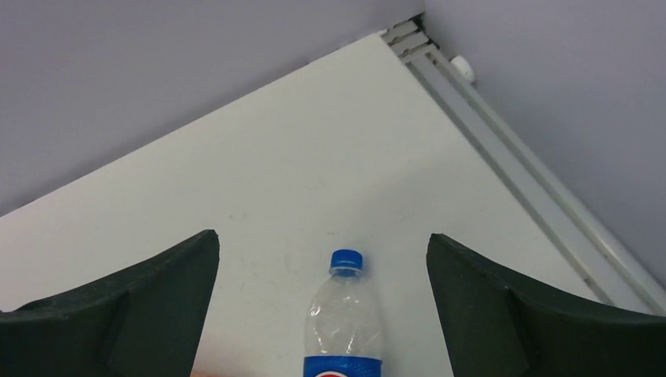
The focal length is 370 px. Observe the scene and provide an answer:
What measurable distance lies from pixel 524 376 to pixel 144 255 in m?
0.428

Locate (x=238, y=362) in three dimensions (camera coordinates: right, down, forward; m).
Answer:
(-0.090, 0.164, 0.341)

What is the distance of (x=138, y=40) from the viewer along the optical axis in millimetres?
397

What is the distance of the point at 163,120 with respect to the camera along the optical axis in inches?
19.34

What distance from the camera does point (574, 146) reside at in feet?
1.194

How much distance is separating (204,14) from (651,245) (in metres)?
0.501

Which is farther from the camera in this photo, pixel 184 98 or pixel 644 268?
pixel 184 98

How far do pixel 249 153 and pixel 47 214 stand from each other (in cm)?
28.5

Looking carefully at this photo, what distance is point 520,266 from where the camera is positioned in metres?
0.333

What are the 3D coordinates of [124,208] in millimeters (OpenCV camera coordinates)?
(-263, 25, 454)

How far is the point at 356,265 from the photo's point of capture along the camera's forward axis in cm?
33.8

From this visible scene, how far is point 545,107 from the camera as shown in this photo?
38.0 cm

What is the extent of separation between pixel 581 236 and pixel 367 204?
0.674 feet

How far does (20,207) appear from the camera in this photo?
0.498 m

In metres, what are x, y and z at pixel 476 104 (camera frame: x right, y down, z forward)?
(0.174, -0.102, 0.443)

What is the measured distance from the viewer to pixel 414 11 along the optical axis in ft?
1.735

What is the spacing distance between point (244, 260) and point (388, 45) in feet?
1.105

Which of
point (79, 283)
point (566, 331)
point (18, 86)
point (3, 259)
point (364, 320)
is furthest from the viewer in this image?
point (3, 259)

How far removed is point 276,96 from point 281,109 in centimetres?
2.6

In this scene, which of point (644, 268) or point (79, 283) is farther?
point (79, 283)

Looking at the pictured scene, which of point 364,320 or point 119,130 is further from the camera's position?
point 119,130

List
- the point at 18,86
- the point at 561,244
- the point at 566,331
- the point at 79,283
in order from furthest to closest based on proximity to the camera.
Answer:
the point at 79,283 > the point at 18,86 > the point at 561,244 > the point at 566,331

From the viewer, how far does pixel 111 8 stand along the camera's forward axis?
36.2cm
